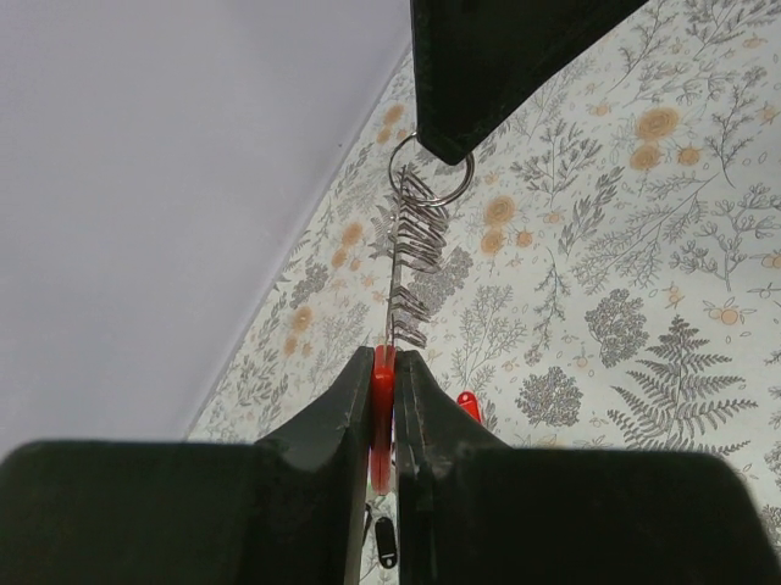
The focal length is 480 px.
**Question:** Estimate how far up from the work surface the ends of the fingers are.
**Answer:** The drop is 32.9 centimetres.

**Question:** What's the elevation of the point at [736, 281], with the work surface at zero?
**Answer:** It's 0.0 centimetres up.

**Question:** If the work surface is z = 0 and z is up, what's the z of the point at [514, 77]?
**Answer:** Its height is 36.8 centimetres.

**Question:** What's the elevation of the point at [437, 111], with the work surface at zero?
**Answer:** Its height is 37.1 centimetres.

